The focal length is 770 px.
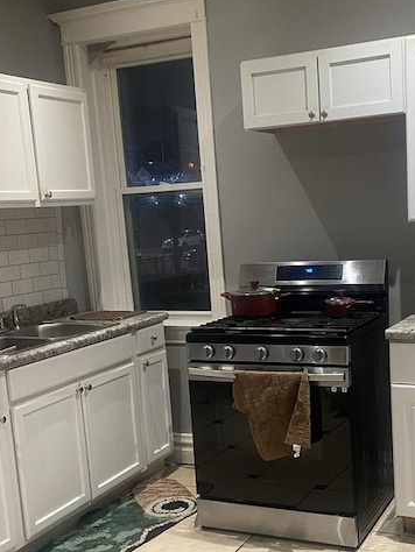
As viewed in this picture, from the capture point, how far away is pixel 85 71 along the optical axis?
14.6 feet

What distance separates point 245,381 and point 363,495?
27.8 inches

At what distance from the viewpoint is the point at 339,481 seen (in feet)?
10.2

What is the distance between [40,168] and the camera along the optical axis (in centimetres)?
382

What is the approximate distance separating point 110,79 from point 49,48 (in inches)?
14.1

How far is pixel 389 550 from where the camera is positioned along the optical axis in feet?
10.1

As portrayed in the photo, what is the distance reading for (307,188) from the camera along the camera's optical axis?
3.85 metres

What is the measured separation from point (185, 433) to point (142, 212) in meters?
1.29

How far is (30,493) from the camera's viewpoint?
3253 mm

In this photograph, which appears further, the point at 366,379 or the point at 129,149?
the point at 129,149

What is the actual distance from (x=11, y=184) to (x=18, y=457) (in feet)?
4.07

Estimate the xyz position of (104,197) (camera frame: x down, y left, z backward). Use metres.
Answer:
(-0.44, 0.58, -4.51)

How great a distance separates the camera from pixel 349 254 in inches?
148

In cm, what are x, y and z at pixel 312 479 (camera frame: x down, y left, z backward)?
(86, -44, -317)

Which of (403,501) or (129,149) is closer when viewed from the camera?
(403,501)

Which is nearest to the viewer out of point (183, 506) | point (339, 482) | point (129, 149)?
point (339, 482)

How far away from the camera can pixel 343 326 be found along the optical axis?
3.16m

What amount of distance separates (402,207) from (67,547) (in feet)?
7.13

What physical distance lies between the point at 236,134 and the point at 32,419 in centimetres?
177

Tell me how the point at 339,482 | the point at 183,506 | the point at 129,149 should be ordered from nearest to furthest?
the point at 339,482 → the point at 183,506 → the point at 129,149

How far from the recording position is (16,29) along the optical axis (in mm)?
4196

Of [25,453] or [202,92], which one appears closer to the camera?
[25,453]

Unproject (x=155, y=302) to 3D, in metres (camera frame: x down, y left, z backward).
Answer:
(0.16, 0.30, -4.54)
